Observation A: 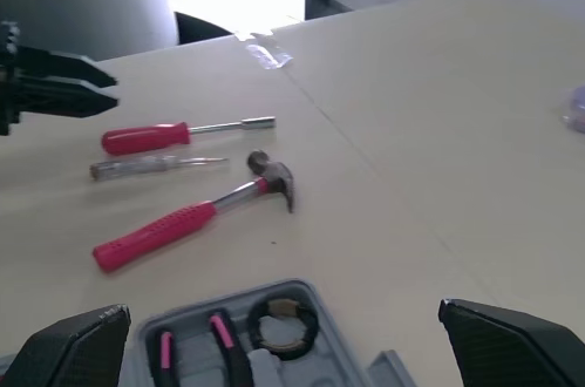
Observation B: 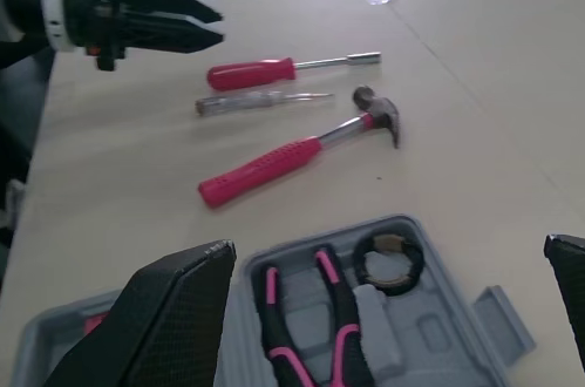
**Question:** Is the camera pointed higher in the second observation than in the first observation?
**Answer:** No.

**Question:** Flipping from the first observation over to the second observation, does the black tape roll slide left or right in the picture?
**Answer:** Right.

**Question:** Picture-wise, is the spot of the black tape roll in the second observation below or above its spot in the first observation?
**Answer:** Above.

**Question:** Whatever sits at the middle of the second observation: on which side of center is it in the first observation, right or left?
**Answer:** Left.

